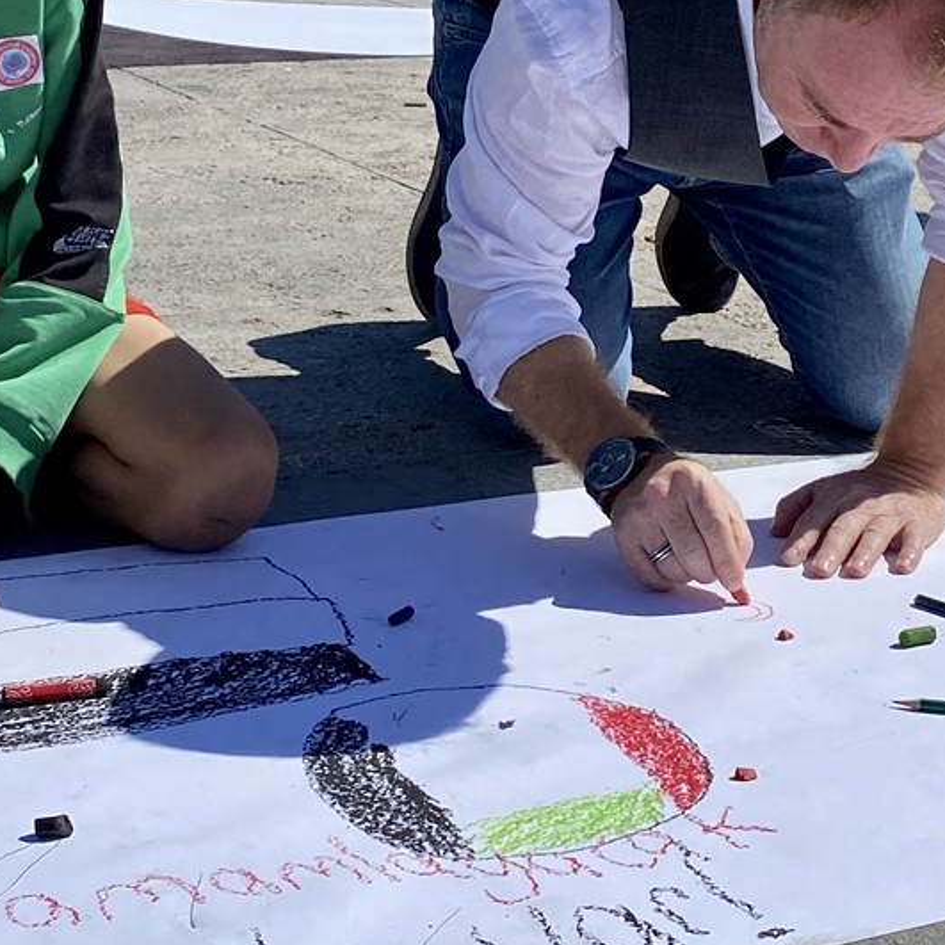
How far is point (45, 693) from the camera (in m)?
1.900
